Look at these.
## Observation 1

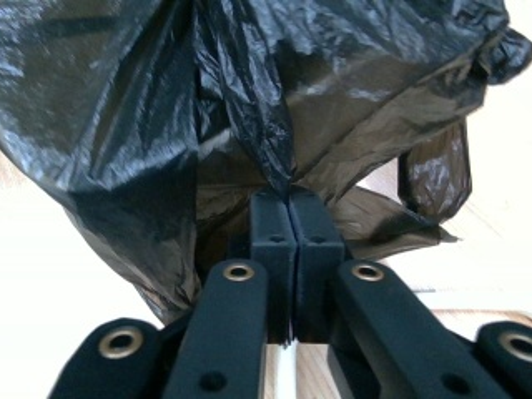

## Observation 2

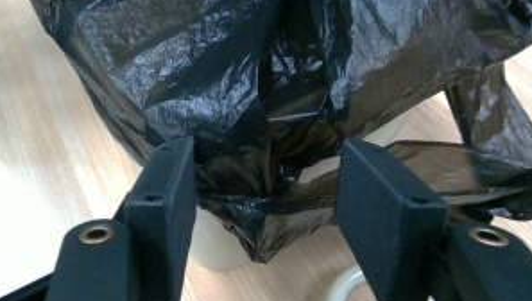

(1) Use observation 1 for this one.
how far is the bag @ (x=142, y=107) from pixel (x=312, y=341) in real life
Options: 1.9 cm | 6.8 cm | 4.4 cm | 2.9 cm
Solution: 6.8 cm
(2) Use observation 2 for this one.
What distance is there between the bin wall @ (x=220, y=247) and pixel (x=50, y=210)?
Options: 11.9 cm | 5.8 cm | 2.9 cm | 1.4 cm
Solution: 11.9 cm
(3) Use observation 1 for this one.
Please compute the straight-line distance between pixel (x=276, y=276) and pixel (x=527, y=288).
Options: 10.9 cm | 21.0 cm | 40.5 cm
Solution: 21.0 cm
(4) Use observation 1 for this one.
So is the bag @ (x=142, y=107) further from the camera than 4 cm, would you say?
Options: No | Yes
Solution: Yes
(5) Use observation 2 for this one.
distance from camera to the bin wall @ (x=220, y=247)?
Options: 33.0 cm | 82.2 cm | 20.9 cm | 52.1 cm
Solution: 20.9 cm
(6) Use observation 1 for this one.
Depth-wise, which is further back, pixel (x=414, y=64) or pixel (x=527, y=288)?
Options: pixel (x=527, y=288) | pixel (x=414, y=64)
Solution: pixel (x=527, y=288)
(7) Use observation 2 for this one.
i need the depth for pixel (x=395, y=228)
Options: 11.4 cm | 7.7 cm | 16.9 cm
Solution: 7.7 cm
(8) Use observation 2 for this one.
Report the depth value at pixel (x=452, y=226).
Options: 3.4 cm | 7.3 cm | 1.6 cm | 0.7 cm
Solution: 7.3 cm
